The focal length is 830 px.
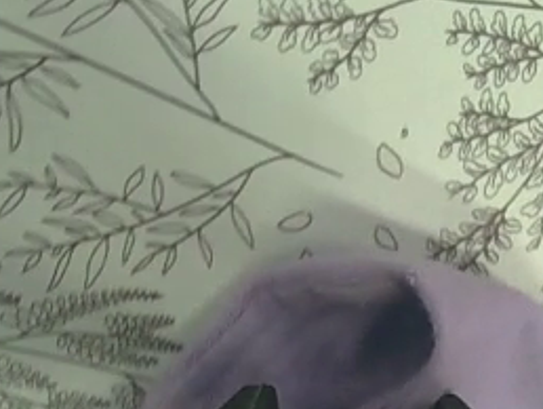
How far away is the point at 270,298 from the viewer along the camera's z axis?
0.16 meters

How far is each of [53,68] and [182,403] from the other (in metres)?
0.07

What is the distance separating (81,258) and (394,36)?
2.67 inches

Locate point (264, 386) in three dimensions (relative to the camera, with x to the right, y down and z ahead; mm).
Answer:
(-1, 33, 148)

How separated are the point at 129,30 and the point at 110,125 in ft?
0.05

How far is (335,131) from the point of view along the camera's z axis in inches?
5.93

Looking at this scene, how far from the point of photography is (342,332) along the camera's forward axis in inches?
6.27

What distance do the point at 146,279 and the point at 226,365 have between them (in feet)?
0.07

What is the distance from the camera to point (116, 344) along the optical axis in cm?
15.9

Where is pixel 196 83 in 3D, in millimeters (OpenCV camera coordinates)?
(-12, -20, 145)

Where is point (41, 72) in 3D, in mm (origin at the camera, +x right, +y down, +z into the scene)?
(-37, -21, 141)

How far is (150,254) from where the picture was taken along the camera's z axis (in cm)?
15.4

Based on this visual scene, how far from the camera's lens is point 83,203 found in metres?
0.15

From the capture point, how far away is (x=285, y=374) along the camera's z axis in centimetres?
16.0

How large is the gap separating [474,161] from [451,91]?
0.01 meters

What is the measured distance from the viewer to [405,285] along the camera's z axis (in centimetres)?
15.6

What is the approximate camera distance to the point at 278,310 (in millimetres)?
157

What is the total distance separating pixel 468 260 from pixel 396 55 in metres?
0.04
